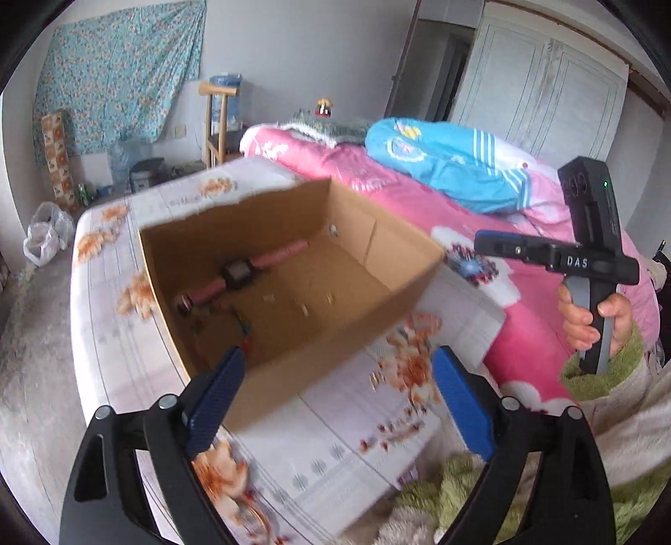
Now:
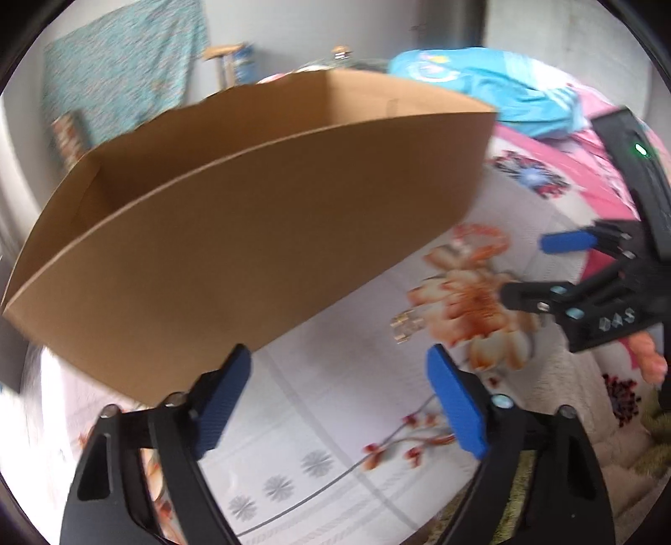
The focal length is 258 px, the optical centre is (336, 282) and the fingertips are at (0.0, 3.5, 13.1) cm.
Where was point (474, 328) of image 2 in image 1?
[412, 381]
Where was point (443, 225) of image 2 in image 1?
[400, 318]
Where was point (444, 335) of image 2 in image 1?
[397, 384]
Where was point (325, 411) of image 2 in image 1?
[338, 425]
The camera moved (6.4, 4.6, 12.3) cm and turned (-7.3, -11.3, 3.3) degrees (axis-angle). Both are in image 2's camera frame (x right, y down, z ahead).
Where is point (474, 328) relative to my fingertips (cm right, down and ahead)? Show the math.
In image 1: (412, 381)
Lens distortion: too large to triangulate
Depth by eye ≈ 15.3 cm
Right of the camera ≈ 9.2 cm
Down from the camera ≈ 3.1 cm
From the fingertips = (right, down, depth) - fingertips = (9.2, 3.1, 15.3) - (0.0, 3.5, 13.1) = (9.2, -0.4, 2.2) cm
If I closed now, would that point be between the fingertips? no
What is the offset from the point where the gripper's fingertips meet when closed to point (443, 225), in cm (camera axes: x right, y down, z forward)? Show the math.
In image 1: (400, 318)
Lens distortion: too large to triangulate
Depth by eye ≈ 19.7 cm
Right of the camera ≈ 8.9 cm
Down from the camera ≈ -4.7 cm
From the fingertips = (right, down, depth) - fingertips = (8.9, -4.7, 19.7) - (0.0, 3.5, 13.1) = (8.9, -8.2, 6.6) cm
If I closed now, would that point be between the fingertips? no
